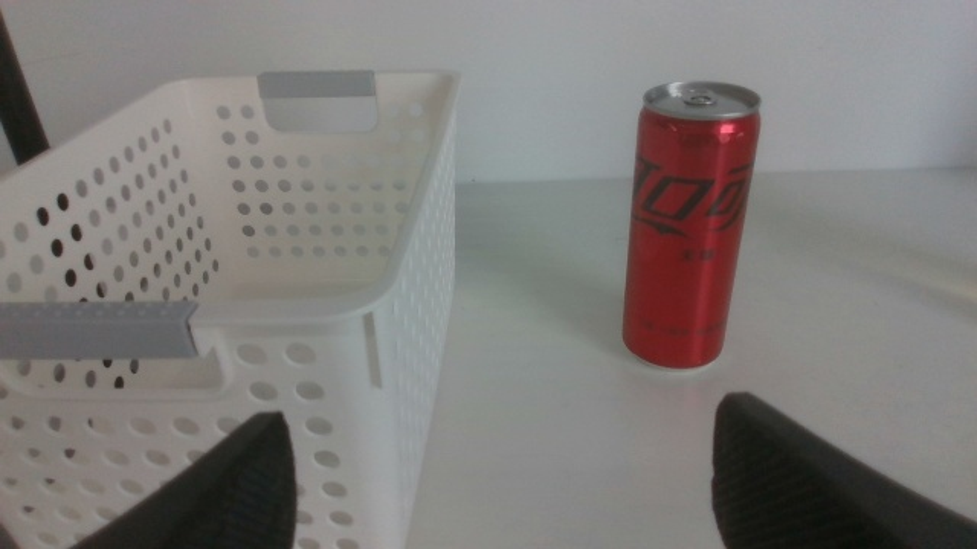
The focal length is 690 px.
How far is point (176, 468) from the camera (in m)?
0.232
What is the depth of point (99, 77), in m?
0.571
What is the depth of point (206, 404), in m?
0.217
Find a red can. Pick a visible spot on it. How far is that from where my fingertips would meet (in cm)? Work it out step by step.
Where the fingertips would meet: pixel (517, 443), depth ≈ 11.9 cm
Red can: pixel (699, 115), depth ≈ 29.6 cm
Ahead = object depth - fingertip depth = 29.6 - 11.9 = 17.7 cm
Right of the fingertips ≈ 8.3 cm
Down from the fingertips ≈ -9.8 cm
Total distance = √(ahead² + right² + down²) = √(17.7² + 8.3² + (-9.8)²) = 21.9 cm
